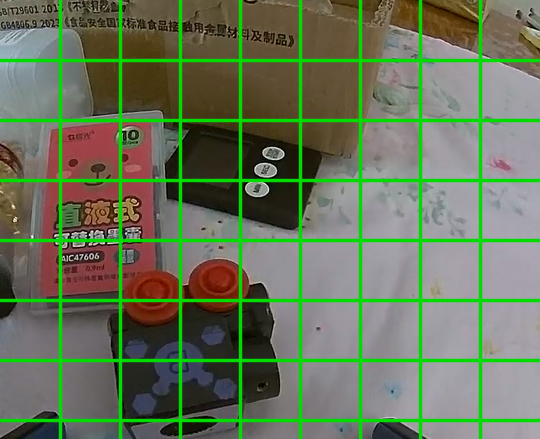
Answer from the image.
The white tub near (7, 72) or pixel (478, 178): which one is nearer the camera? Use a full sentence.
Measured from the camera, the closer of the white tub near (7, 72) and pixel (478, 178) is the white tub near (7, 72).
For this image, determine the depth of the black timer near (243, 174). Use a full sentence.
Looking through the camera, the black timer near (243, 174) is about 21.9 cm away.
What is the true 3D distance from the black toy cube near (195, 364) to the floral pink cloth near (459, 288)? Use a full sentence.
The straight-line distance between the black toy cube near (195, 364) and the floral pink cloth near (459, 288) is 12.5 cm.
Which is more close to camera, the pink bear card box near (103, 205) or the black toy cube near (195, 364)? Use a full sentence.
Comparing how far the pink bear card box near (103, 205) and the black toy cube near (195, 364) are from the camera, the nearer is the black toy cube.
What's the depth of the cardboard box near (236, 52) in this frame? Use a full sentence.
The camera sees the cardboard box near (236, 52) at a depth of 21.1 cm.
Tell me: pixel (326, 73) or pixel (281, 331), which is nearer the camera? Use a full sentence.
Looking at pixel (326, 73) and pixel (281, 331), the camera sits closer to pixel (281, 331).
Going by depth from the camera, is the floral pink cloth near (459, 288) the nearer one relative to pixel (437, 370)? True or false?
False
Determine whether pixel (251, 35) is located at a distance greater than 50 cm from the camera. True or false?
False
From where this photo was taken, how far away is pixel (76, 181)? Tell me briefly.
Pixel (76, 181) has a depth from the camera of 18.0 cm.
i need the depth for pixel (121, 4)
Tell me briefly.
Pixel (121, 4) sits 20.3 cm from the camera.
